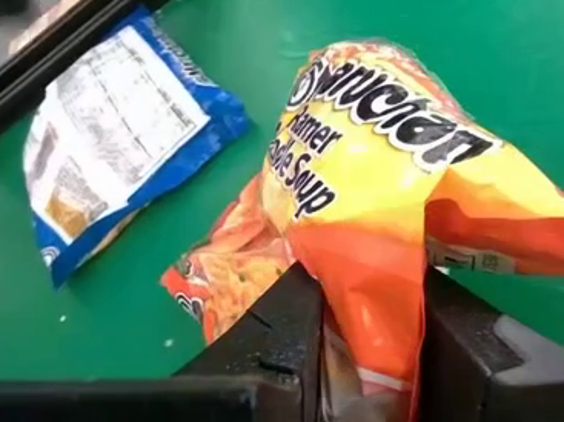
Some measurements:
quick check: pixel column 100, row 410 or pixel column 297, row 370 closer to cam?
pixel column 100, row 410
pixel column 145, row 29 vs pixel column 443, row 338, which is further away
pixel column 145, row 29
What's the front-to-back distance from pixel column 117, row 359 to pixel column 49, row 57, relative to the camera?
17.6 cm
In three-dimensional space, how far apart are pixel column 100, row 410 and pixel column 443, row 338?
5.0 cm
